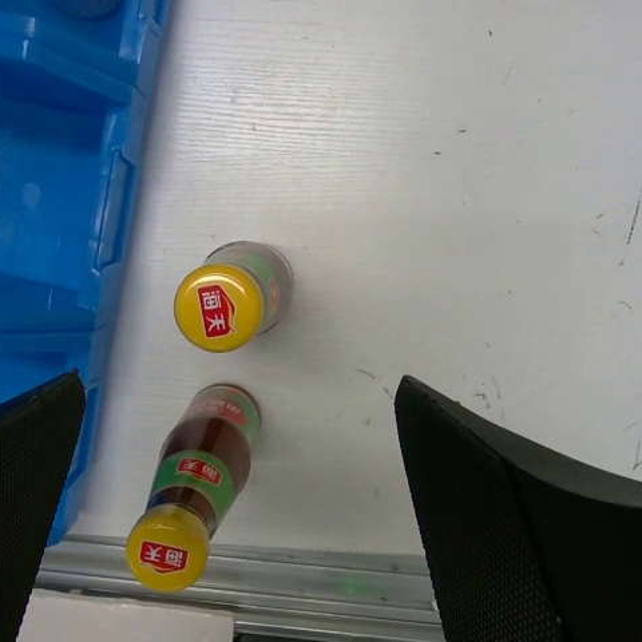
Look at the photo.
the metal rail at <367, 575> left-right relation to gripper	right
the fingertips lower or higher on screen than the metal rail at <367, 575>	higher
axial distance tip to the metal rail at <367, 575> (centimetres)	3
